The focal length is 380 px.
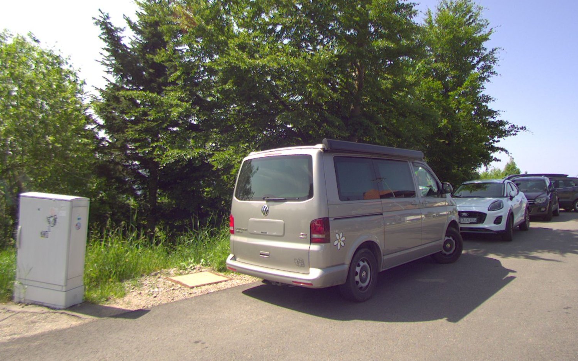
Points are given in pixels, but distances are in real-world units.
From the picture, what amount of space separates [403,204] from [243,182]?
2.34 m

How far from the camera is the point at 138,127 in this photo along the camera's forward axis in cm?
1013

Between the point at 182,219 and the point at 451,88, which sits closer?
the point at 182,219

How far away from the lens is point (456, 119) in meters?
15.1

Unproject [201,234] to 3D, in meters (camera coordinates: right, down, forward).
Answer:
(-1.74, 1.04, 7.69)

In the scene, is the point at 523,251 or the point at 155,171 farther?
the point at 155,171

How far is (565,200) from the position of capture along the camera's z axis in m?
18.0

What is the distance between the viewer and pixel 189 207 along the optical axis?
37.7 feet

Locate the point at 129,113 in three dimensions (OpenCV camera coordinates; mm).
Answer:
(-4318, -1733, 10378)

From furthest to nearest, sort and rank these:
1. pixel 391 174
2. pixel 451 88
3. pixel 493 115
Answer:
pixel 493 115 → pixel 451 88 → pixel 391 174

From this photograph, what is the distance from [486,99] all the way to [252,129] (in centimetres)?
1187

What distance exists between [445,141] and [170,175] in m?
12.7

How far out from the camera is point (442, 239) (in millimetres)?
6705

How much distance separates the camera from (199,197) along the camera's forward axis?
45.8 feet

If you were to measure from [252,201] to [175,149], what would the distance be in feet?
14.9

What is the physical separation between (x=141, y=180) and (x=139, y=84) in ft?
9.98

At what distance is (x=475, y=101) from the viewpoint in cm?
1786

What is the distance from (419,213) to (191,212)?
8.82m

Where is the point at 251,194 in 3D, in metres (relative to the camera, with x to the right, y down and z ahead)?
(-0.50, 0.18, 5.21)

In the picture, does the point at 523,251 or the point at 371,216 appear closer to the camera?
the point at 371,216

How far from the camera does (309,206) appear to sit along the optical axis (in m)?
4.49

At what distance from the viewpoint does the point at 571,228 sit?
11462mm

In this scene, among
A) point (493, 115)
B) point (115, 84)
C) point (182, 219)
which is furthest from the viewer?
point (493, 115)
